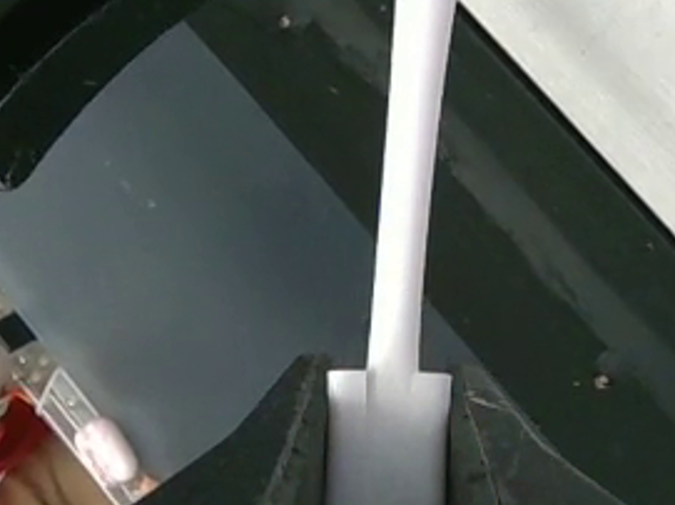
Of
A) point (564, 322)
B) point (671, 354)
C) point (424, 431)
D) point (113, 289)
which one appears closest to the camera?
point (424, 431)

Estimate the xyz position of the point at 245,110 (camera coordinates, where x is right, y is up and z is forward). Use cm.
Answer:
(-5.1, 8.1, 56.3)

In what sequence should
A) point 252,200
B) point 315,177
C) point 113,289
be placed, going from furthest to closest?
point 113,289 > point 252,200 > point 315,177

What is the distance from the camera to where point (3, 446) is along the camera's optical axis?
1015 millimetres

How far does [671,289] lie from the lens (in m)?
0.428

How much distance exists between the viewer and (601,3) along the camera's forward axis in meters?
0.399

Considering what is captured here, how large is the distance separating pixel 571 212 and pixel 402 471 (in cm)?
34.0

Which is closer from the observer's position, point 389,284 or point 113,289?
point 389,284

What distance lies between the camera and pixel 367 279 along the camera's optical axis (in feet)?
1.807

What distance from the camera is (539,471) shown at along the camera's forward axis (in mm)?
95

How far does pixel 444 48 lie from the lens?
5.33 inches

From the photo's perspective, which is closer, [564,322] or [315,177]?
[564,322]

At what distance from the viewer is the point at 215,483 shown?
0.094 metres

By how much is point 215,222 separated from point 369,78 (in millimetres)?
170

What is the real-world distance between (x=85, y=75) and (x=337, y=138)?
36.7cm

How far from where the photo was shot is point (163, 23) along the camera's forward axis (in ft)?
0.532

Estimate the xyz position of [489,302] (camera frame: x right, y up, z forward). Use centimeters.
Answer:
(7.8, -2.5, 49.8)

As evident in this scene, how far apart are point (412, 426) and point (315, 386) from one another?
1.3 cm

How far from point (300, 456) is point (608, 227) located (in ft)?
1.176

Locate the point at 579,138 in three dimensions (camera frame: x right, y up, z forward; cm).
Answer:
(10.8, 5.1, 43.1)

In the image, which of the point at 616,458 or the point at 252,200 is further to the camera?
the point at 252,200

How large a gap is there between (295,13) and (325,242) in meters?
0.129

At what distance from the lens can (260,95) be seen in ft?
1.802
